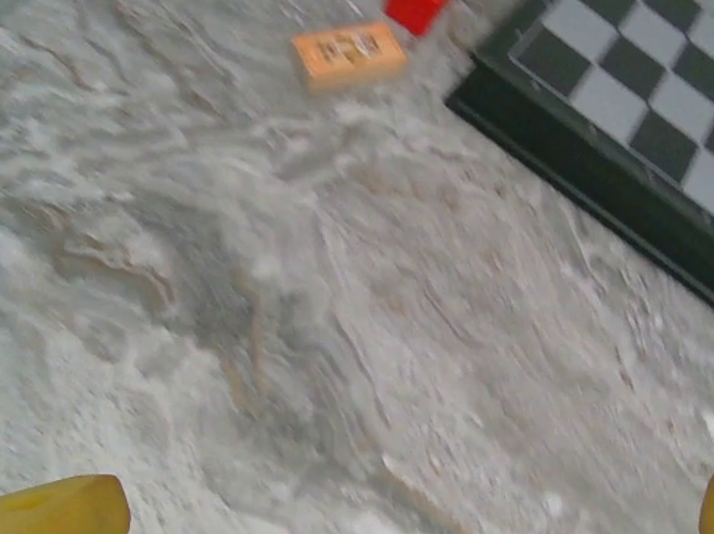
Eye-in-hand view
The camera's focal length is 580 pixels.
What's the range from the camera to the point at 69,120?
288 millimetres
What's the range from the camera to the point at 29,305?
249 millimetres
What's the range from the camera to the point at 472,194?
323 millimetres
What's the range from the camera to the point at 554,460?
269 millimetres
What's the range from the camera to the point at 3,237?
258 millimetres
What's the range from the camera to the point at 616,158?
304 millimetres
